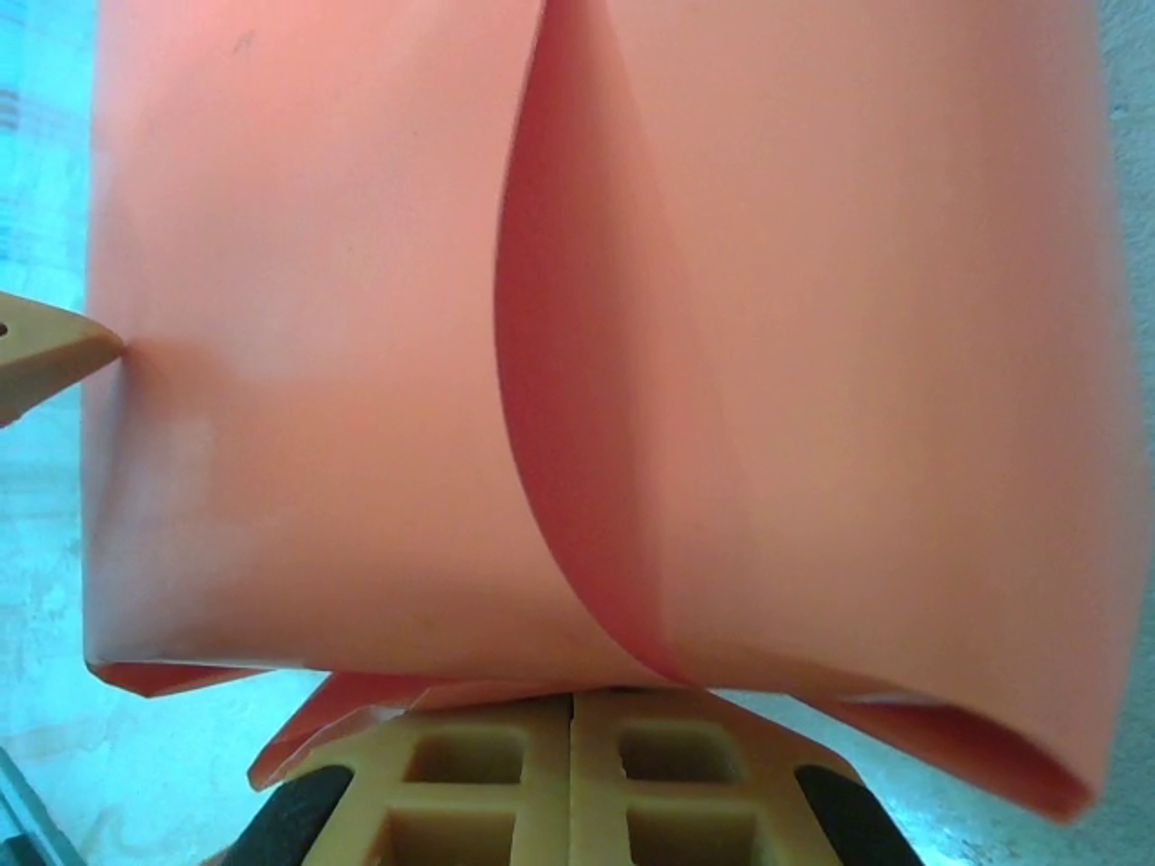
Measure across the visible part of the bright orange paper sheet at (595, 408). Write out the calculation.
Physical size ≈ 15.3 cm
Opposite edges: (85, 408), (1136, 408)
Size in pixels = 1136 - 85 = 1051 px
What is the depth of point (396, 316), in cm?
7.1
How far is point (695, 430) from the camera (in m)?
0.062
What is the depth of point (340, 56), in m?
0.079
